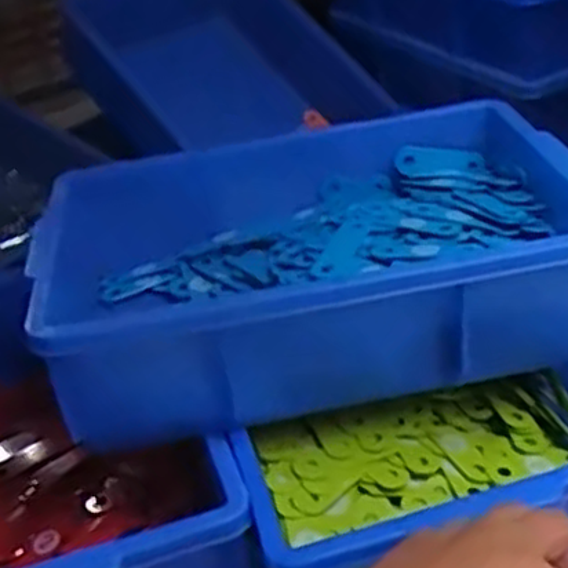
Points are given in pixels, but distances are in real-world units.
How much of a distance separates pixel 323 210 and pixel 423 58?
0.937 feet

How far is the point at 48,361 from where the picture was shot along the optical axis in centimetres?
52.8

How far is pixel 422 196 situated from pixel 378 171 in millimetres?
59

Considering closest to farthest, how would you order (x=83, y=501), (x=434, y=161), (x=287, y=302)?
1. (x=287, y=302)
2. (x=83, y=501)
3. (x=434, y=161)

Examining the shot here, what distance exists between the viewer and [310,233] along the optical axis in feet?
2.227

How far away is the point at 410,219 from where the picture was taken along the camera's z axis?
0.671 meters

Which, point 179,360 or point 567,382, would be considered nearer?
point 179,360

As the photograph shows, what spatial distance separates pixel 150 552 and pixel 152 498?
0.185m

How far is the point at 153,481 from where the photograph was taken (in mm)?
693

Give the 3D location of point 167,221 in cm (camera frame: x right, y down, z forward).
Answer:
(-9.7, -5.2, 75.5)

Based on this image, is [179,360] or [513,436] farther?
[513,436]

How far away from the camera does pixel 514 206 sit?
0.669m

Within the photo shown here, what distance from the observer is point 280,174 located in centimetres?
75.6

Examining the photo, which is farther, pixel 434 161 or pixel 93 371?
pixel 434 161

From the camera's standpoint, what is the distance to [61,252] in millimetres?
695

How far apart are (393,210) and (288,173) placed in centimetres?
10.4

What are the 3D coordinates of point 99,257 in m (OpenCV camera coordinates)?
(-0.148, -0.022, 0.734)

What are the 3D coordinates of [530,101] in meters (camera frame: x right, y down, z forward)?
(0.222, -0.165, 0.805)

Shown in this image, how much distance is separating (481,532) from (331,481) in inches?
6.79

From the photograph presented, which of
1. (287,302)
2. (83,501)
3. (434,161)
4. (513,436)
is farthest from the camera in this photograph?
(434,161)

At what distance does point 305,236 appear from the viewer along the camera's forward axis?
680 millimetres

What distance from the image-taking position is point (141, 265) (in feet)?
2.482

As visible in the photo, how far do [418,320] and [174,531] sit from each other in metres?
0.190
